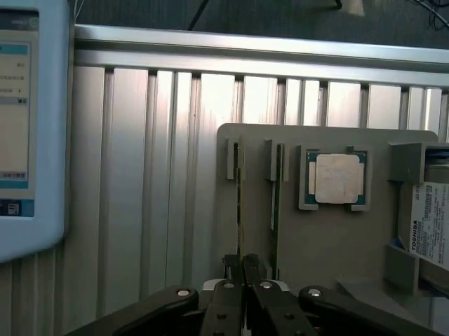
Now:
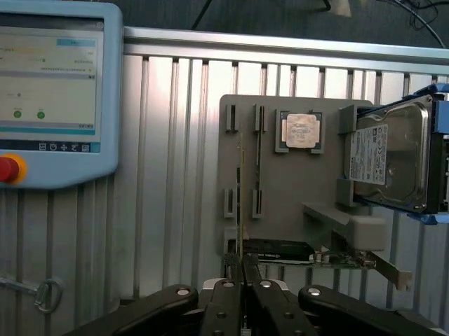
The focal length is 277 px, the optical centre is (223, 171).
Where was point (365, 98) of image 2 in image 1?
[426, 127]
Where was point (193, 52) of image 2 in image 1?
[179, 61]
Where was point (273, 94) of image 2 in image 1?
[295, 121]
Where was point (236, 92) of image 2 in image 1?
[240, 120]
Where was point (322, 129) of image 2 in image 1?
[367, 176]
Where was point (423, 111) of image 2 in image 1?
out of view
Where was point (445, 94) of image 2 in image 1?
out of view
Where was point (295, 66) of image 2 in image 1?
[326, 81]
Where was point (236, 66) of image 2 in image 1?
[240, 81]
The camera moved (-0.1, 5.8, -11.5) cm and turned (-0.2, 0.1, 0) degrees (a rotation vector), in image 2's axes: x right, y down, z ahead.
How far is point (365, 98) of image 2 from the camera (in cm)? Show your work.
In image 1: (426, 127)
Lens distortion: small
With the camera's turn undone = (426, 127) rotated by (0.2, -0.1, 0) degrees = (425, 126)
Shift in x = 425 - 365 = 60 px
Pixels from centre = 425 - 223 = 202 px
Depth = (focal length × move right - pixels from centre × move ahead) / shift = (277 × (-0.1) - 202 × (-11.5)) / 60 = (-27.7 - (-2323)) / 60 = 2295.3 / 60 = 38.3 cm
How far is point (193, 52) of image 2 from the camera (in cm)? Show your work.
In image 1: (179, 61)
Lens distortion: small
With the camera's turn undone = (179, 61) rotated by (0.2, -0.1, 0) degrees = (178, 60)
Shift in x = 178 - 193 = -15 px
Pixels from centre = 178 - 223 = -45 px
Depth = (focal length × move right - pixels from centre × move ahead) / shift = (277 × (-0.1) - (-45) × (-11.5)) / (-15) = (-27.7 - 517.5) / (-15) = -545.2 / (-15) = 36.3 cm
